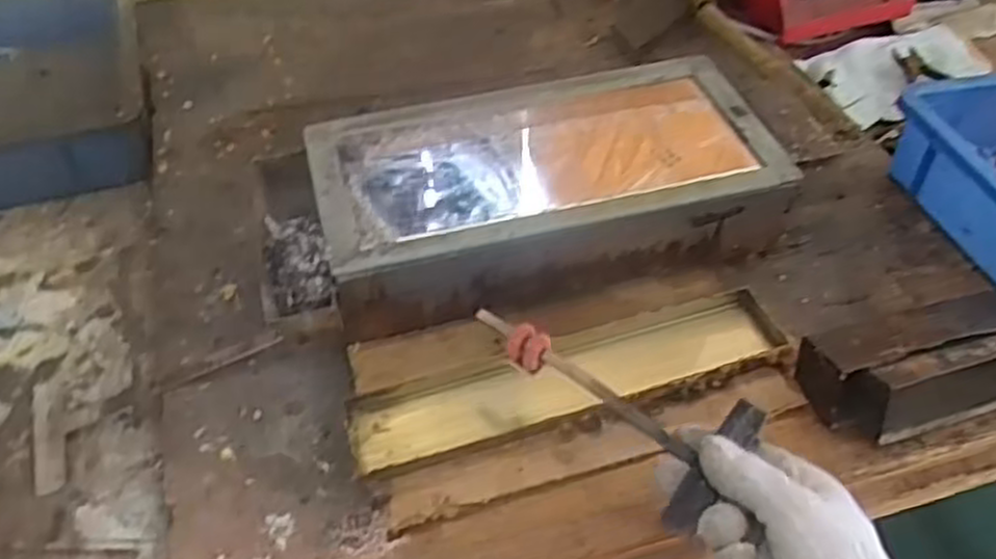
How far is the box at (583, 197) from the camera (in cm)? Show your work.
Edges: (324, 241), (781, 144)
Actual size parallel to the image plane ≈ 35.8 cm
Apparent size = √((781 − 324)² + (241 − 144)²) = 467 px
Focal length ≈ 830 px
Distance = focal length × actual size / apparent size = 830 × 35.8 / 467 = 63.6 cm
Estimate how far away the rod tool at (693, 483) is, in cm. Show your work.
Edges: (474, 317), (766, 419)
Actual size parallel to the image plane ≈ 18.2 cm
Apparent size = √((766 − 474)² + (419 − 317)²) = 309 px
Distance = focal length × actual size / apparent size = 830 × 18.2 / 309 = 48.9 cm
